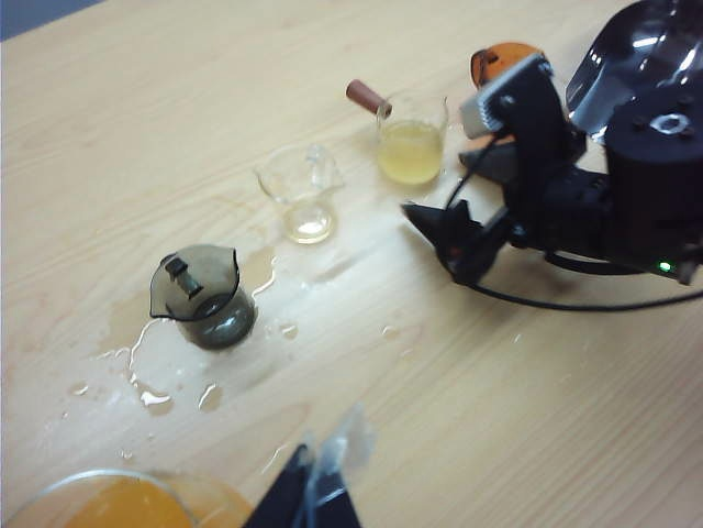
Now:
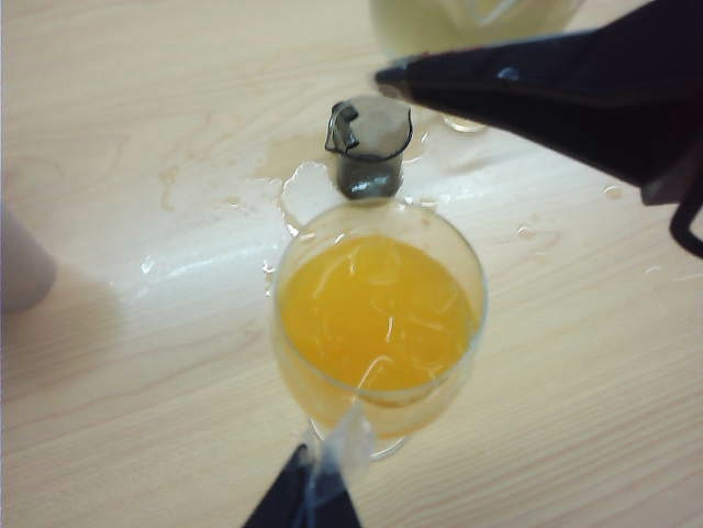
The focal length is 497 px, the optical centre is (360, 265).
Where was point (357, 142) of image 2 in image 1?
[200, 287]
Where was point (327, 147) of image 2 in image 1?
[153, 314]
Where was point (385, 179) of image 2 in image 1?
[232, 321]
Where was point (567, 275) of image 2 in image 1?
[440, 367]
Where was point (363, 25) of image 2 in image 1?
[192, 161]
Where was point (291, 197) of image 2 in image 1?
[141, 364]
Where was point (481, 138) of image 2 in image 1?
[331, 243]
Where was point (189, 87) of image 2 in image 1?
[18, 272]
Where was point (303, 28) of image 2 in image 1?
[132, 178]
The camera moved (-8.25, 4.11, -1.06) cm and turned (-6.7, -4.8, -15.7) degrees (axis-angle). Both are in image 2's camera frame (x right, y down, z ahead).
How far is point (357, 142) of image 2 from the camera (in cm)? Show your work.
Same point in image 1: (200, 287)
Lens distortion: small
Without the rotation = (200, 287) rotated by (6.7, 4.8, 15.7) degrees = (251, 192)
Disparity in x = 251 − 357 = -106 px
Pixels from centre = 251 − 360 = -109 px
Depth = (focal length × move right − pixels from centre × move ahead) ÷ disparity = (497 × (-8.25) − (-109) × (-1.06)) ÷ (-106) = (-4100.25 − 115.54) ÷ (-106) = -4215.79 ÷ (-106) = 39.8 cm
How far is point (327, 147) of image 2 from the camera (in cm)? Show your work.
Same point in image 1: (153, 314)
Lens distortion: small
Without the rotation = (153, 314) rotated by (6.7, 4.8, 15.7) degrees = (202, 205)
Disparity in x = 202 − 327 = -125 px
Pixels from centre = 202 − 360 = -158 px
Depth = (focal length × move right − pixels from centre × move ahead) ÷ disparity = (497 × (-8.25) − (-158) × (-1.06)) ÷ (-125) = (-4100.25 − 167.48) ÷ (-125) = -4267.73 ÷ (-125) = 34.1 cm
